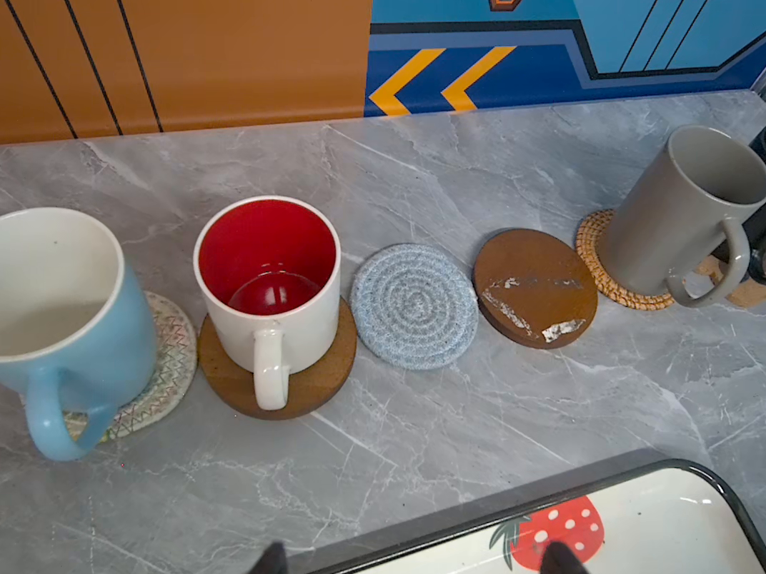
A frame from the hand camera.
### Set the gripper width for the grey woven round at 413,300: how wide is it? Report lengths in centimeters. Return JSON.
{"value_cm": 10.1}

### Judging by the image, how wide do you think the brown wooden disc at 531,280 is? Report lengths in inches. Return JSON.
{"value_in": 4.2}

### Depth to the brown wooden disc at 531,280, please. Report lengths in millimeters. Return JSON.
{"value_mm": 410}

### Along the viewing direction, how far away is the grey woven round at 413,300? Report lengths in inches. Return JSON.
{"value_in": 15.3}

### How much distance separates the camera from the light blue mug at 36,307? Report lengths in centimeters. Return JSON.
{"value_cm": 28.4}

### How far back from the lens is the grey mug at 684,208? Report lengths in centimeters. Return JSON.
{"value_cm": 35.0}

